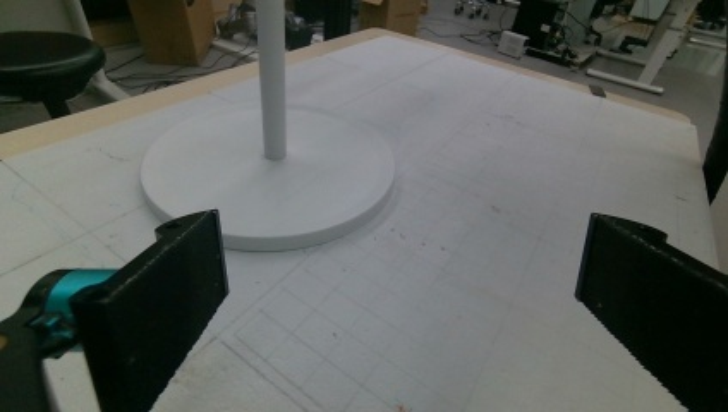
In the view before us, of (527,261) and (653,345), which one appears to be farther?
(527,261)

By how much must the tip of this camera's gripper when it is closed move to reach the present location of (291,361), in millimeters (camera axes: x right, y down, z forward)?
(-47, 72, 77)

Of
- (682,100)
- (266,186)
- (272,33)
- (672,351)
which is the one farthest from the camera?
(682,100)

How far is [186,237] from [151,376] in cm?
2.7

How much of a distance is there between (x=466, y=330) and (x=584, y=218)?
17.8cm

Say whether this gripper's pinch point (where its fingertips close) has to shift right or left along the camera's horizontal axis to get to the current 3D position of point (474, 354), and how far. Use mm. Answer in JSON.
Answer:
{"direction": "right", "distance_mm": 52}

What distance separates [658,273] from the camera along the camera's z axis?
0.07 m

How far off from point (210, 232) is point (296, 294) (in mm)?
142

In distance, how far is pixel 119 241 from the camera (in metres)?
0.24

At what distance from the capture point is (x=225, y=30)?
2.42 m

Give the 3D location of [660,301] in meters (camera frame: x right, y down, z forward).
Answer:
(0.056, 0.018, 0.070)

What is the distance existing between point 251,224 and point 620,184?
35.9cm

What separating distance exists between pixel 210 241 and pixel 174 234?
0.01 metres

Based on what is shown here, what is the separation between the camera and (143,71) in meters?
1.99

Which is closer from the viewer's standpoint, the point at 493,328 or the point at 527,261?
the point at 493,328

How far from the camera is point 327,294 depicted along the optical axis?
0.23 m

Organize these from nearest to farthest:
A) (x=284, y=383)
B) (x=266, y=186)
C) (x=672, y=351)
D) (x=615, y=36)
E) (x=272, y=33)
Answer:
(x=672, y=351) → (x=284, y=383) → (x=272, y=33) → (x=266, y=186) → (x=615, y=36)

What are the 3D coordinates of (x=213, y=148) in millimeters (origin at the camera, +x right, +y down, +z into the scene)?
(-131, -50, 325)

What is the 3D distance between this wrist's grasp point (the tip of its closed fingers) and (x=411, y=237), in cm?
16.5

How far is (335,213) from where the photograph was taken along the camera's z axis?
27.2cm

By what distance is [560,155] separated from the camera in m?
0.41

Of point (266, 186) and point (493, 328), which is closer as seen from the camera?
point (493, 328)

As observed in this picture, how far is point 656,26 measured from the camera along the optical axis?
9.828ft

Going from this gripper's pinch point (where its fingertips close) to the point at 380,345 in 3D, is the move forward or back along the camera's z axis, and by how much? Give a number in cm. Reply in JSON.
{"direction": "forward", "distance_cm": 9.0}

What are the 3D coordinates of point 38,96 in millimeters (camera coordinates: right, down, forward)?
(-881, -296, 1001)

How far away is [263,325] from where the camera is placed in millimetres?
205

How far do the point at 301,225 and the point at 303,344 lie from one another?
85 millimetres
